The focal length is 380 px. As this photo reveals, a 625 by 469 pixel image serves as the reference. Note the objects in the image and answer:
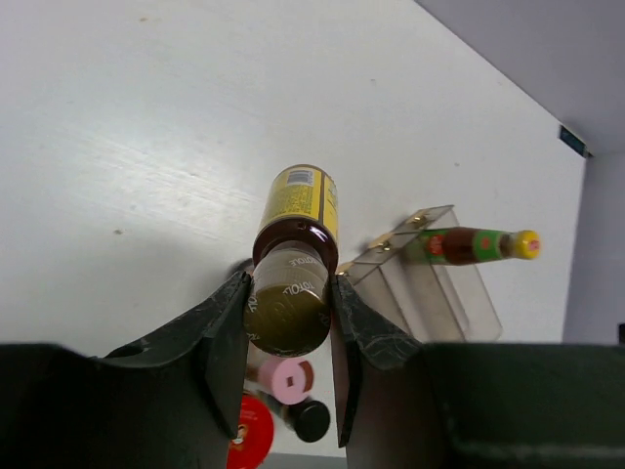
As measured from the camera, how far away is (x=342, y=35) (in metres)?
0.54

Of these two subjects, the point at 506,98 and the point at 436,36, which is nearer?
the point at 436,36

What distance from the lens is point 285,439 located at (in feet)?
1.58

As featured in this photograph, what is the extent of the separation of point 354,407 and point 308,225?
9.8cm

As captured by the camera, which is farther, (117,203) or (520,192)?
(520,192)

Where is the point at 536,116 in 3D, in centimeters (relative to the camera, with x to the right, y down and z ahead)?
(46.7, -24.5, 76.5)

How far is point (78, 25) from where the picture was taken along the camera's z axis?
38.7cm

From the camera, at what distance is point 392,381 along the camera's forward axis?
0.04m

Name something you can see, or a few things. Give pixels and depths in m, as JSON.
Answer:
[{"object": "yellow-labelled sauce bottle", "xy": [298, 209], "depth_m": 0.169}, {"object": "dark-capped jar", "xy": [312, 421], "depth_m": 0.381}, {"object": "pink-capped shaker", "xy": [291, 379], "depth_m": 0.371}]

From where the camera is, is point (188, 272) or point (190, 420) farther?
point (188, 272)

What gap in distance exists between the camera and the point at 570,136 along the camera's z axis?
2.709 feet

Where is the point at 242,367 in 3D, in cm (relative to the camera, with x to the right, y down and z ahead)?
(-2.0, 4.2, 12.3)

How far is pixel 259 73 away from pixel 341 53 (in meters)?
0.14

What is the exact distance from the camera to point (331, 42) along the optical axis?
0.53m

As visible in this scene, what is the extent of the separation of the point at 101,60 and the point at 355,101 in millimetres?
326

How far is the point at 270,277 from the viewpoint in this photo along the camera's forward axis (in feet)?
0.41

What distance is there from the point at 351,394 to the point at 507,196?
2.431 feet

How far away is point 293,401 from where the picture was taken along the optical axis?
0.37 meters
